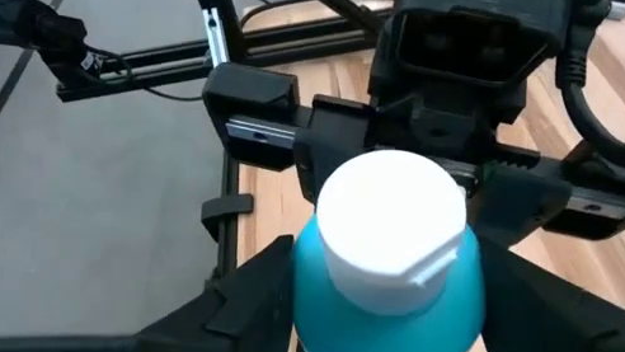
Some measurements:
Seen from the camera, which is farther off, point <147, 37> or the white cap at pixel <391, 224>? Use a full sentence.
Out of point <147, 37> and the white cap at pixel <391, 224>, the one further from the camera is point <147, 37>.
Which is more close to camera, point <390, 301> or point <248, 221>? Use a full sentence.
For point <390, 301> versus point <248, 221>, closer to the camera is point <390, 301>.
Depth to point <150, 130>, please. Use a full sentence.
The camera sees point <150, 130> at a depth of 190.9 centimetres.
